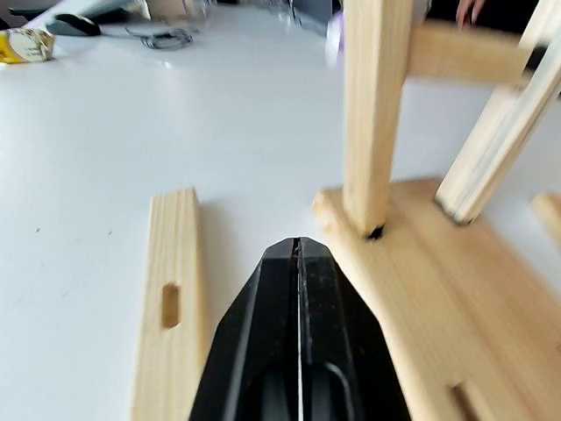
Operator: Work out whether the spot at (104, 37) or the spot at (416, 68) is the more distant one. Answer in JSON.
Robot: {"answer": "spot at (104, 37)"}
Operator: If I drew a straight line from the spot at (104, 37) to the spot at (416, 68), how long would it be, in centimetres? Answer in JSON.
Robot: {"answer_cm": 70.8}
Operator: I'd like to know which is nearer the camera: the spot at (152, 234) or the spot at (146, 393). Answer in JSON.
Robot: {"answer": "spot at (146, 393)"}
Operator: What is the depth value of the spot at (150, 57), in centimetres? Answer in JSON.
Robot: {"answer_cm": 50.1}
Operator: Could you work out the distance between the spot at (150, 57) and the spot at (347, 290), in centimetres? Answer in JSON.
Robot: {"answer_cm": 61.6}
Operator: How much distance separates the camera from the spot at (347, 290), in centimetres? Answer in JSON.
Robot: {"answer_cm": 6.7}
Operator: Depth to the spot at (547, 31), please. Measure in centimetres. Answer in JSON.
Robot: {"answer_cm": 15.5}
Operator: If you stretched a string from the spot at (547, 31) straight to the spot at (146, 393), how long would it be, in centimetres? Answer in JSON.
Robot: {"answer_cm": 29.7}
